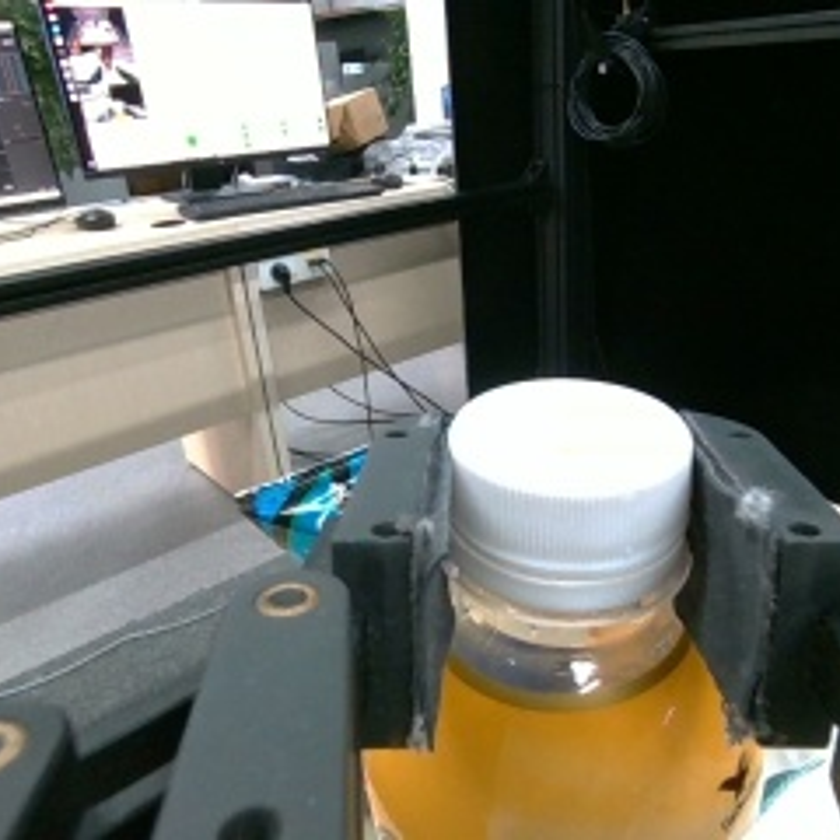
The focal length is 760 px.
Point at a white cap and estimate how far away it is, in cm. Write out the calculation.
Pixel: (568, 446)
Edges: (453, 495), (687, 495)
Size in the image = 687 - 453 = 234 px
Real size ≈ 2.6 cm
Distance from the camera = focal length · real size / size in the image = 760 · 2.6 / 234 = 8.4 cm
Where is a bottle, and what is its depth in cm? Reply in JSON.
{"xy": [586, 750], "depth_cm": 8.3}
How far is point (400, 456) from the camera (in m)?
0.089
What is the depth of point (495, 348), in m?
1.565
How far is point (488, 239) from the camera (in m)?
1.449
